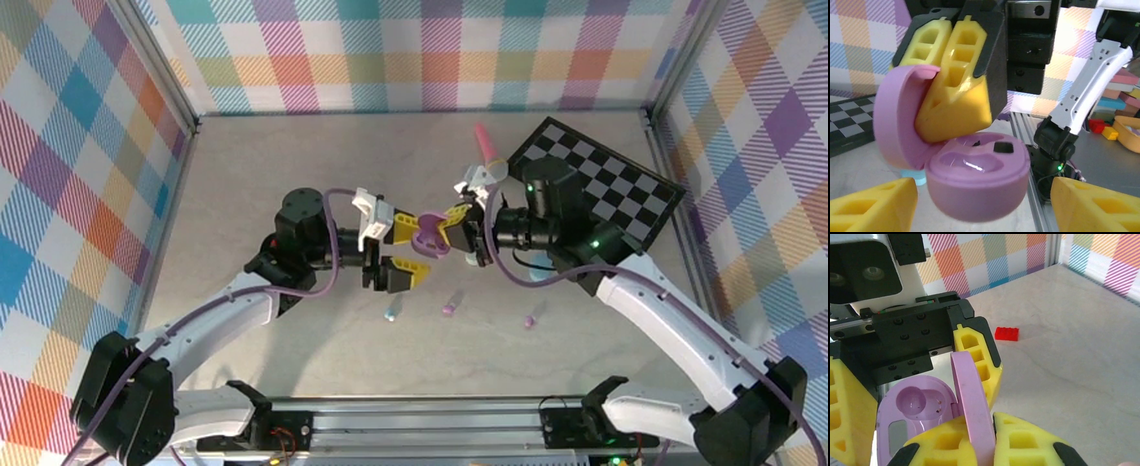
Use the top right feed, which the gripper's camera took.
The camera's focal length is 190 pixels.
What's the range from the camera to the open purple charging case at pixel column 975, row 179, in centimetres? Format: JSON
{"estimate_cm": 7.3}
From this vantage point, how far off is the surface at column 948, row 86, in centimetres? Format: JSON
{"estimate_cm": 9.0}
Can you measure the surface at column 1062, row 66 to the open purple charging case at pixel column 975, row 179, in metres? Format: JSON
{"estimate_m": 0.708}
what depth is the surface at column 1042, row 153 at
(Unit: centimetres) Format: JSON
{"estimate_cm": 46.4}
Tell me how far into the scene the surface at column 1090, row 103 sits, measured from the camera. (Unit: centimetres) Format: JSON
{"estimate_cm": 38.8}
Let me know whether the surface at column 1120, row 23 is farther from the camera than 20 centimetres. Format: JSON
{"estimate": true}
